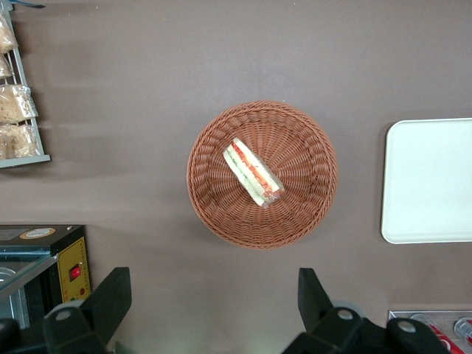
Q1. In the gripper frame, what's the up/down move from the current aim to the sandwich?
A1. Up 0.2 inches.

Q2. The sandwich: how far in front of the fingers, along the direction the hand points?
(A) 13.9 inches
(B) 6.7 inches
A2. A

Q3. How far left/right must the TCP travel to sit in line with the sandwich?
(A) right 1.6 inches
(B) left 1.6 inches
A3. A

